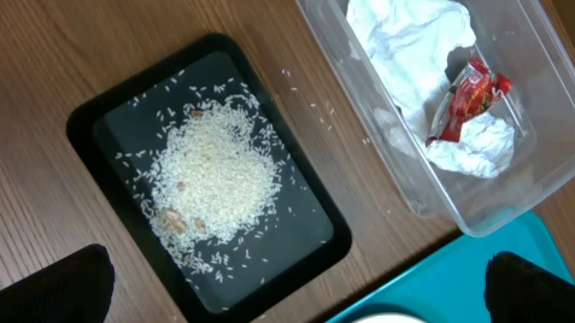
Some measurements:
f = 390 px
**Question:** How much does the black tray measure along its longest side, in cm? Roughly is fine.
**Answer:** 29 cm.

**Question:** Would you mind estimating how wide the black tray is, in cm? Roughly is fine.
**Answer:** 20 cm.

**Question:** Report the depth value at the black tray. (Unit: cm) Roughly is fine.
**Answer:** 41 cm.

